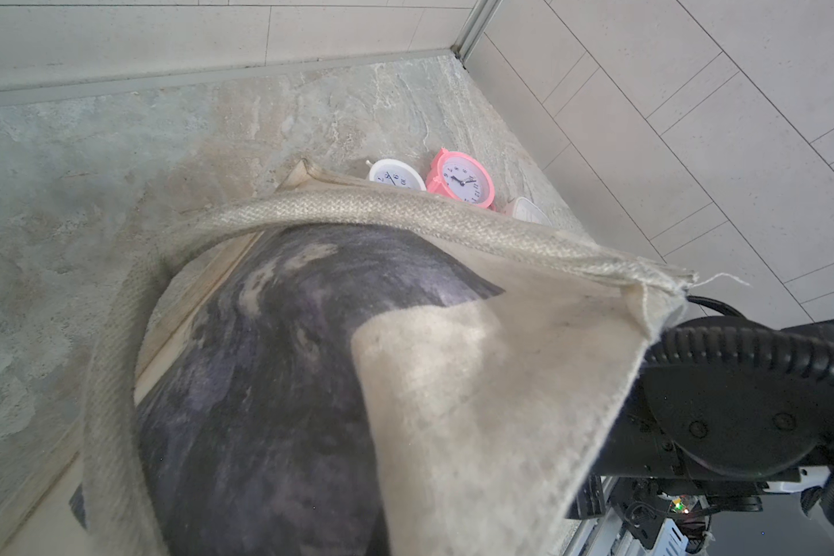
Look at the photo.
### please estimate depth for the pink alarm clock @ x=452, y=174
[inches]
23.2 inches.

